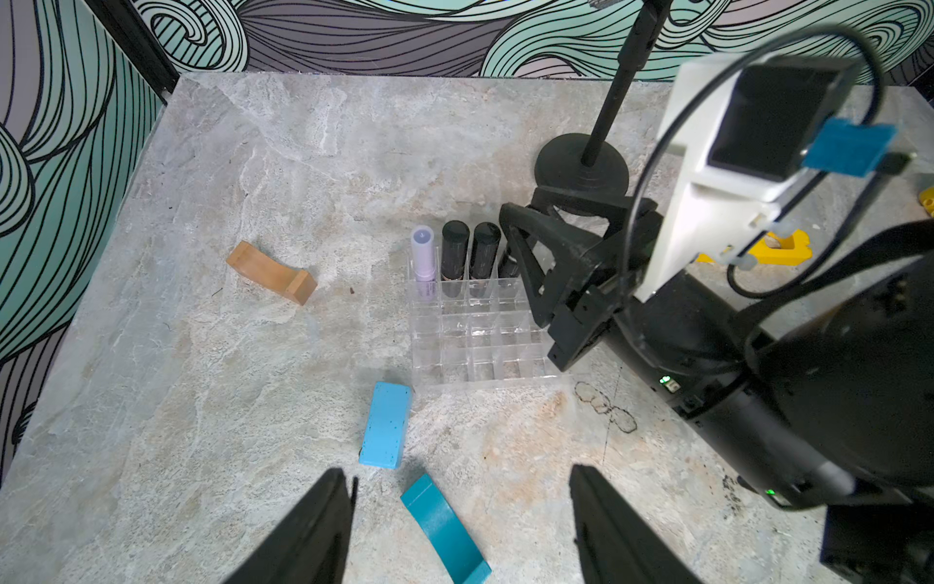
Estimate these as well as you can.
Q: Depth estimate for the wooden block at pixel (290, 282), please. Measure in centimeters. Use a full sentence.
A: The distance from the camera to the wooden block at pixel (290, 282) is 31.2 centimeters.
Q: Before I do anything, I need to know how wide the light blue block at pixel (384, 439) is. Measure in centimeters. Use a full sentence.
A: Measured across, the light blue block at pixel (384, 439) comes to 3.0 centimeters.
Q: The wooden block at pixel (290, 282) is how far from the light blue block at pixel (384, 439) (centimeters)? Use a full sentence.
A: The estimated distance from the wooden block at pixel (290, 282) to the light blue block at pixel (384, 439) is 16.8 centimeters.
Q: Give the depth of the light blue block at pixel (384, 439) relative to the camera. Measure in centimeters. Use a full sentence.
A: In camera coordinates, the light blue block at pixel (384, 439) has a depth of 24.6 centimeters.
